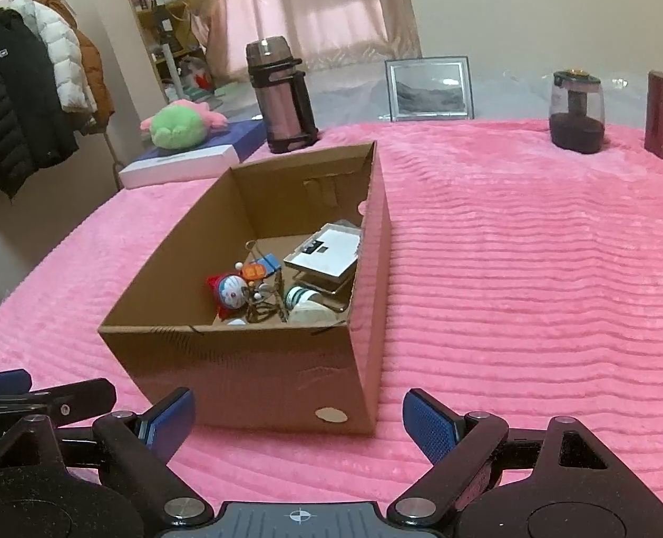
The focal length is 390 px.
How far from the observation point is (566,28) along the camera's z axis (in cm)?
107.6

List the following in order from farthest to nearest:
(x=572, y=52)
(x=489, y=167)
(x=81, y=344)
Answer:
(x=572, y=52) → (x=489, y=167) → (x=81, y=344)

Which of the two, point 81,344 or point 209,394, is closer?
point 209,394

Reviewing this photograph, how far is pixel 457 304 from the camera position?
1.320ft

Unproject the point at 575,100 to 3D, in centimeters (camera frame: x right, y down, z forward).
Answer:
(48.6, -33.8, 61.8)

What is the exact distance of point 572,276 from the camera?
39.2cm

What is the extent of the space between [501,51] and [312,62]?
1.246 meters

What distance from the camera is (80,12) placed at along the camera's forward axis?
4.502 ft

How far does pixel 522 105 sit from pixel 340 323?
1006mm

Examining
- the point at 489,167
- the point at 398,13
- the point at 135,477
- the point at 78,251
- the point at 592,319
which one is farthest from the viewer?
the point at 398,13

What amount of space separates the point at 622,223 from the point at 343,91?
44.97 inches

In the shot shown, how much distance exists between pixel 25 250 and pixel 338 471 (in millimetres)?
1785

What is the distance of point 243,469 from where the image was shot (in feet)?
0.971

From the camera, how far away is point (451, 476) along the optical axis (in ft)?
0.213

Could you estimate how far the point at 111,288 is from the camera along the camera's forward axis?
0.574 metres

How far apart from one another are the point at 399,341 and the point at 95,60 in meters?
1.604

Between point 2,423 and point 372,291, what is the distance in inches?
10.53

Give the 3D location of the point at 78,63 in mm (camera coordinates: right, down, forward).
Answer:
(-901, -786, 1093)

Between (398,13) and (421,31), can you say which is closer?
(421,31)

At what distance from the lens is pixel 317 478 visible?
279mm

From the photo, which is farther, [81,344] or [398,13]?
[398,13]

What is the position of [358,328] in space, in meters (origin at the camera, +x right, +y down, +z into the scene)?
(0.017, 0.038, 0.251)

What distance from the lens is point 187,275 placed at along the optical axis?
1.384ft
